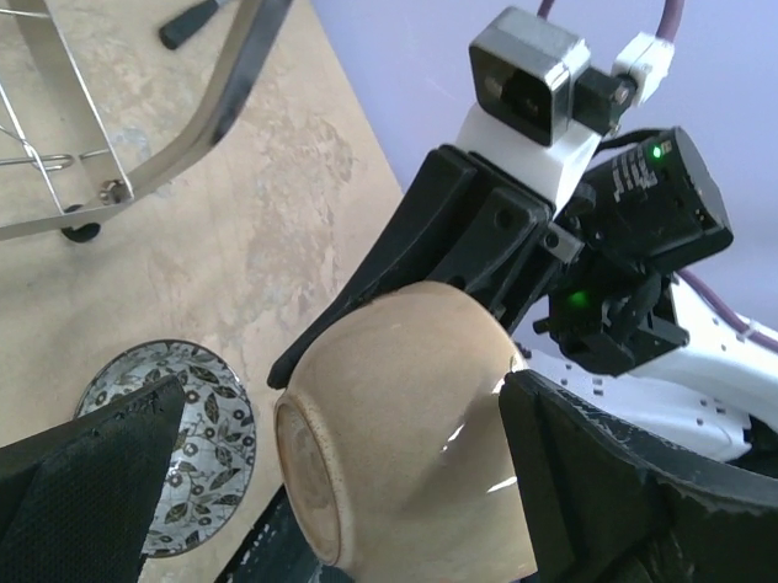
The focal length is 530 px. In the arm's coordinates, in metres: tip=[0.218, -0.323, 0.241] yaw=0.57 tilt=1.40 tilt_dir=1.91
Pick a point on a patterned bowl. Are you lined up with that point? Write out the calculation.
Patterned bowl: pixel (212, 459)
Going straight down, the gripper lands at: (7, 457)
Offset right in the picture ≈ 0.106 m
Offset up in the picture ≈ 0.009 m
Picture right, in the arm's axes = (cos(yaw), sin(yaw)) = (cos(0.57), sin(0.57)) = (0.842, 0.540)
Picture up, in the arm's axes = (-sin(yaw), cos(yaw)) = (-0.540, 0.842)
Move = offset right * picture right + offset up * picture up = 0.106 * (0.842, 0.540) + 0.009 * (-0.540, 0.842) = (0.084, 0.065) m
Target = tip + move = (0.218, -0.323) + (0.084, 0.065) = (0.302, -0.258) m
Length of the move = sqrt(0.084^2 + 0.065^2) = 0.106 m
Lined up (within 0.02 m)? 0.106 >= 0.02, so no
